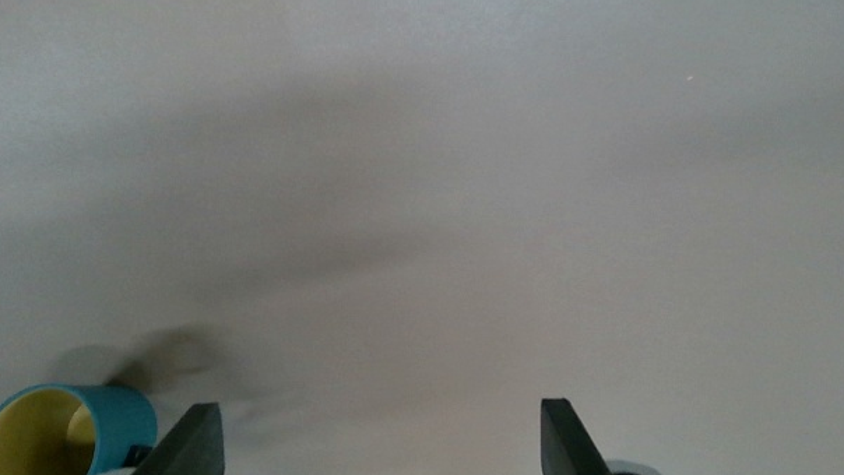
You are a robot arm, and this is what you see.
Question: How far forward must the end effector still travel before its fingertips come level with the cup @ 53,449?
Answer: 0.244 metres

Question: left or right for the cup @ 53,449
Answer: Left

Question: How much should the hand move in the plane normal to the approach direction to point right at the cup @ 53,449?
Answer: 0.274 metres left / 0.155 metres down

